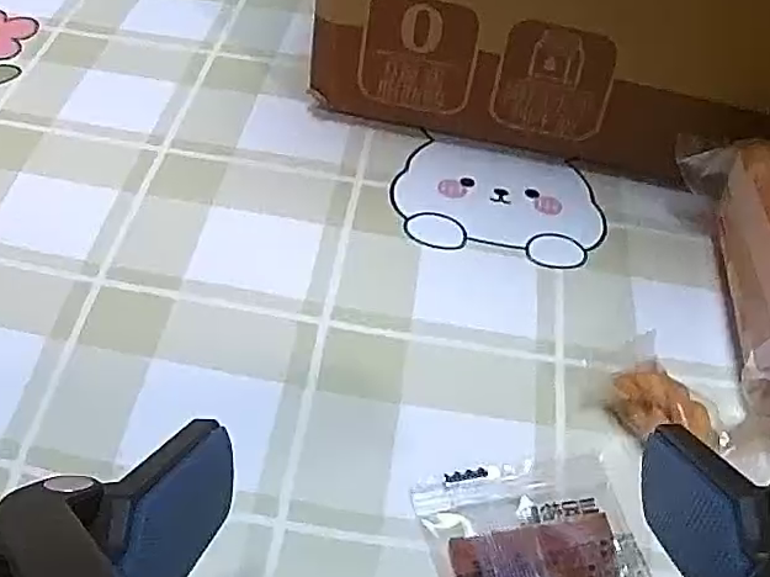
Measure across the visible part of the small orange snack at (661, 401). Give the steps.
Physical span ≈ 2.5 cm
Edge pixels: (611, 397), (705, 406)
Span in the image = √((705 − 611)² + (406 − 397)²) = 94 px
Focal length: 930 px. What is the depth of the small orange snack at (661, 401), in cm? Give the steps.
Distance from the camera = focal length × physical span ÷ span in the image = 930 × 2.5 ÷ 94 = 24.7 cm
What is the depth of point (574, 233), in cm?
29.0
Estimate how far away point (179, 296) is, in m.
0.247
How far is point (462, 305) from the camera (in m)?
0.261
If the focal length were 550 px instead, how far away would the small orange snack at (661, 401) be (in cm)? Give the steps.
Distance from the camera = focal length × physical span ÷ span in the image = 550 × 2.5 ÷ 94 = 14.6 cm
